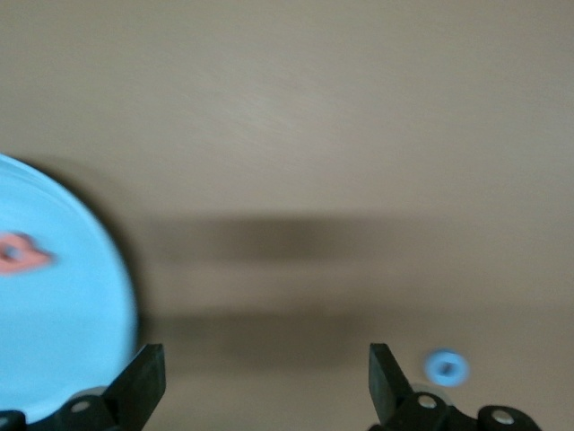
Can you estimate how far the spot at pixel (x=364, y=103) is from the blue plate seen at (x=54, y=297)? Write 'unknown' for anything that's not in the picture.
About 23.4 centimetres.
